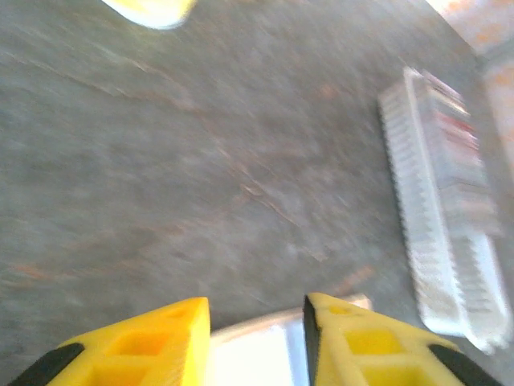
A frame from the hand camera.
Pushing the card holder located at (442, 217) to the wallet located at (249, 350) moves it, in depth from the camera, closer
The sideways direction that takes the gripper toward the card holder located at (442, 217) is right.
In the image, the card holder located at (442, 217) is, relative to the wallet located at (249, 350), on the right.
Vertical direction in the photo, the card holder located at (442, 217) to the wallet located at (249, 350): down.
